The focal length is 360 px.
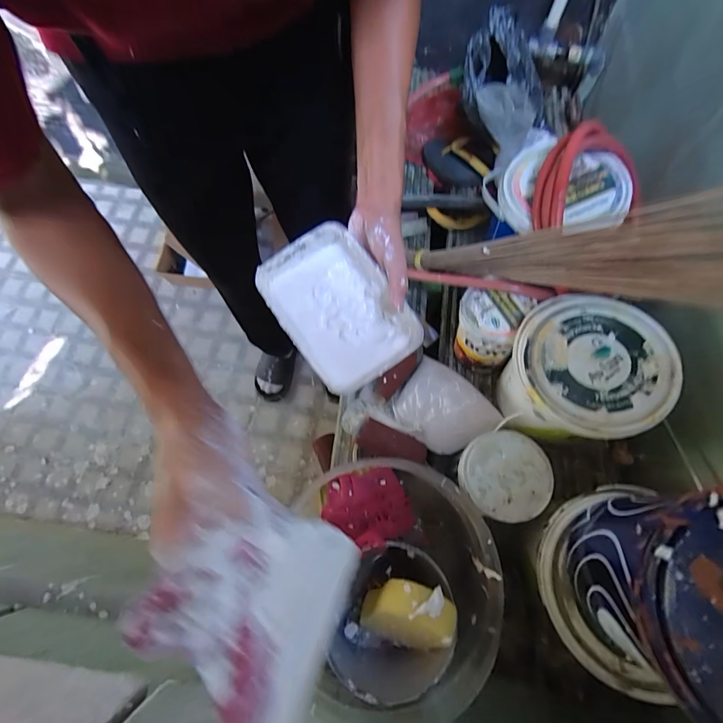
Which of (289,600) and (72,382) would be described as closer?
(289,600)

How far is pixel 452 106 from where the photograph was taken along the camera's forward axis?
0.800m

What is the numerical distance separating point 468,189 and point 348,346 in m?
0.566

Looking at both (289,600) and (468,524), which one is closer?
(289,600)

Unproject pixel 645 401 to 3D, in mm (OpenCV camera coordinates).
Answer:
(329, 47, 423)

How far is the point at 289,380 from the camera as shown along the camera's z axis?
1210 mm

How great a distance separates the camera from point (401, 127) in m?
0.379

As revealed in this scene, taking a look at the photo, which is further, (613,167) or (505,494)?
(613,167)

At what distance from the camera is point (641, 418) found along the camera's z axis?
1.373ft

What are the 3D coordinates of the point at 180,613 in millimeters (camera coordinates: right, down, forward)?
(-95, 133, 192)

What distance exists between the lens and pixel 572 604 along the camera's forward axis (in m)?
0.368

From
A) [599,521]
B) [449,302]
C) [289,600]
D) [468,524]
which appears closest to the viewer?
[289,600]

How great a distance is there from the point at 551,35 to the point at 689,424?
2.467 ft

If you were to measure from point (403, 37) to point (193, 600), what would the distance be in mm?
497

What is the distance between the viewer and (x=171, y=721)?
0.308 m

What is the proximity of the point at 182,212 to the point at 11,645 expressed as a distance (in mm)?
676

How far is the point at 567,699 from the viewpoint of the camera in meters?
0.479

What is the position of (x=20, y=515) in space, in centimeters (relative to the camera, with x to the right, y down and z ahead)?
(-103.8, 46.7, 111.1)

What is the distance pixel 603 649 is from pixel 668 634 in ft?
0.593

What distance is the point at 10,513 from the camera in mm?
1116

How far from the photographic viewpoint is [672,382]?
1.399 ft

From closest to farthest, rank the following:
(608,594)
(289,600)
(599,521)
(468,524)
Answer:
(289,600) → (608,594) → (599,521) → (468,524)

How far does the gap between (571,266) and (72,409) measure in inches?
57.27
